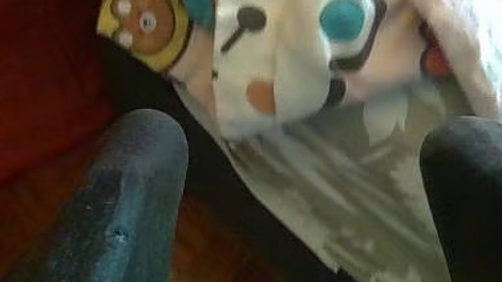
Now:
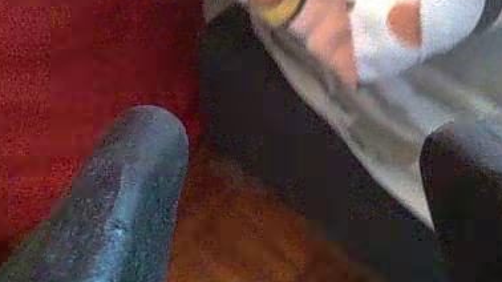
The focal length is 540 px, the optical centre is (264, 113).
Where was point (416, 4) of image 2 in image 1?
[271, 81]
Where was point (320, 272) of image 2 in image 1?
[217, 254]
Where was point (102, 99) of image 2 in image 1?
[8, 91]
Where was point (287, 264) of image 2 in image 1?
[187, 246]
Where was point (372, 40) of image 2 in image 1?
[233, 106]
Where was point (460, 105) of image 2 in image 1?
[321, 153]
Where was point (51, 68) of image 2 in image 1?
out of view
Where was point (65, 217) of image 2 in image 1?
on the gripper
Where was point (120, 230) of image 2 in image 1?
on the gripper
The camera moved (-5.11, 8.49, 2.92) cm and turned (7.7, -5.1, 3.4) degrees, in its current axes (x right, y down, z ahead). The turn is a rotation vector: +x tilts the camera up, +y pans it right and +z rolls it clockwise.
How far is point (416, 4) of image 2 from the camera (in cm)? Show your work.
In image 1: (271, 81)
Lens distortion: small
Without the rotation = (271, 81) rotated by (-7.7, 5.1, -3.4) degrees = (320, 152)
Shift in y = 152 - 4 = 148 px
Pixels from centre = 152 - 113 = 39 px
Depth = (focal length · move down - pixels from centre · move ahead) / shift = (540 · 8.49 - 39 · 2.92) / 148 = (4584.6 - 113.88) / 148 = 4470.72 / 148 = 30.2 cm
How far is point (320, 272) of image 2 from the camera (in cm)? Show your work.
In image 1: (217, 254)
Lens distortion: small
Without the rotation = (217, 254) rotated by (-7.7, 5.1, -3.4) degrees = (275, 335)
Shift in y = 335 - 272 = 63 px
Pixels from centre = 335 - 113 = 222 px
Depth = (focal length · move down - pixels from centre · move ahead) / shift = (540 · 8.49 - 222 · 2.92) / 63 = (4584.6 - 648.24) / 63 = 3936.36 / 63 = 62.5 cm
